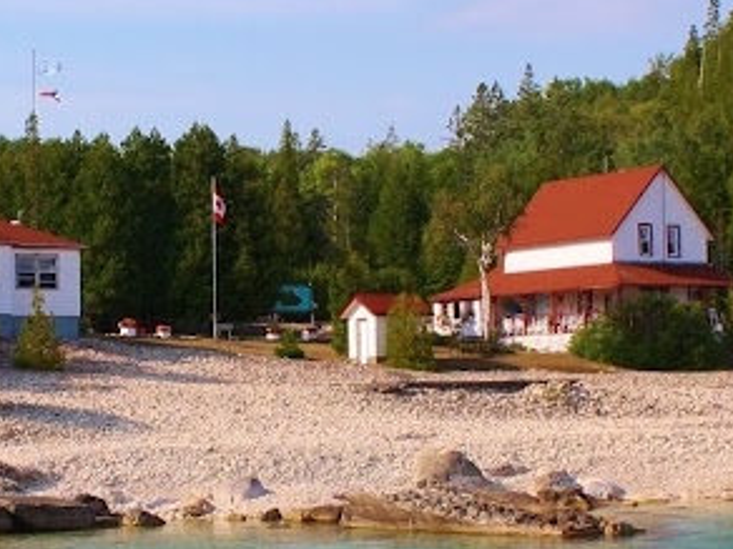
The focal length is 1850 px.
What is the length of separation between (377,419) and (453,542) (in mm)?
12380

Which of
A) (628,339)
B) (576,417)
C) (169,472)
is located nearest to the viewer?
(169,472)

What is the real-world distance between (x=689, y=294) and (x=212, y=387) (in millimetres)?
25662

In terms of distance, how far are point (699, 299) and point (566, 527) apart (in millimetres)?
37714

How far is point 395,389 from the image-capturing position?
1742 inches

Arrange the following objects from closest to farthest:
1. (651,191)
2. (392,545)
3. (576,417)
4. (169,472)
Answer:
(392,545)
(169,472)
(576,417)
(651,191)

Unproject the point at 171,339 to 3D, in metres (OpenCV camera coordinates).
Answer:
(-6.14, 2.06, 58.05)

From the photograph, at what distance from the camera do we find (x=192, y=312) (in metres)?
66.6

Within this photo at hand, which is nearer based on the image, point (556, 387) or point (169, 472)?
point (169, 472)

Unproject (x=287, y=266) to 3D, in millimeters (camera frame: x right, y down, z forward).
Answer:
(-3092, -288, 71742)

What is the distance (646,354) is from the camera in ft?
180

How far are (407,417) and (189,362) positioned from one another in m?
10.6

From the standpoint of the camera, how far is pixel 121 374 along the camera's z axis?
45409 mm

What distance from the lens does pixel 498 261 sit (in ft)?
231

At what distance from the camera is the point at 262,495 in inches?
1226

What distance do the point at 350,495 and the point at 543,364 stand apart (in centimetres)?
2420

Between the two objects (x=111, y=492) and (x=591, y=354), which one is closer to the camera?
(x=111, y=492)

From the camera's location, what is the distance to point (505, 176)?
229ft

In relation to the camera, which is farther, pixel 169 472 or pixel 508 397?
pixel 508 397

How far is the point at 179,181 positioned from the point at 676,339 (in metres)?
20.3

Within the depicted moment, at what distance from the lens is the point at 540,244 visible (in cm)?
6765

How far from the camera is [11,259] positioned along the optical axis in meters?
52.8

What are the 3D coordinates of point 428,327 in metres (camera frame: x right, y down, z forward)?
(1.73, 1.53, 54.23)
